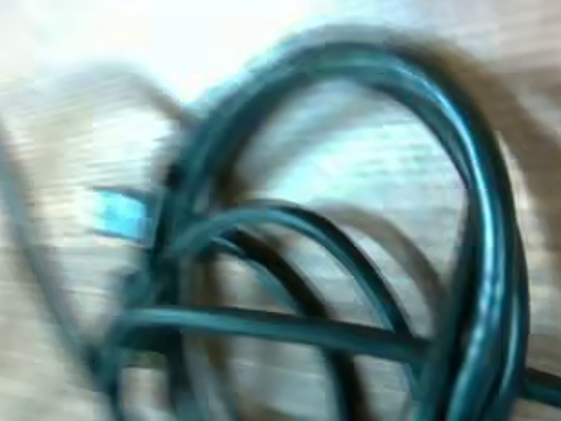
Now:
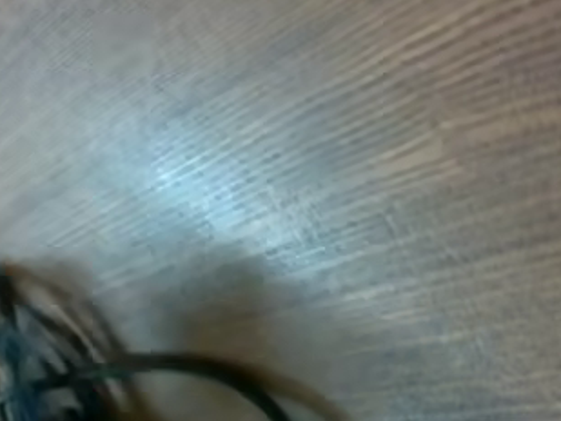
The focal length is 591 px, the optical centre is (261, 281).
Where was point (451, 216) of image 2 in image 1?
out of view
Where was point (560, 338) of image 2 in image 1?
out of view
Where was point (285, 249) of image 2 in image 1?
out of view
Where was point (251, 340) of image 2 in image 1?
out of view
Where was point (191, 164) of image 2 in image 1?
out of view
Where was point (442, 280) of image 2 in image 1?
out of view
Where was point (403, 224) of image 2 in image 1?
out of view
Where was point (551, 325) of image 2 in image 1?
out of view
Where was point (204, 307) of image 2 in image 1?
out of view
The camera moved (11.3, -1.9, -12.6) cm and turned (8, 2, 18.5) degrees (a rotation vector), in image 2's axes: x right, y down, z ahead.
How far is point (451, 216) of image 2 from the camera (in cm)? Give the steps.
Match in image 1: out of view, so can't triangulate
Estimated depth ≈ 15.6 cm
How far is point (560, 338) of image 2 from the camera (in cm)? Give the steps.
Match in image 1: out of view, so can't triangulate
Estimated depth ≈ 14.8 cm
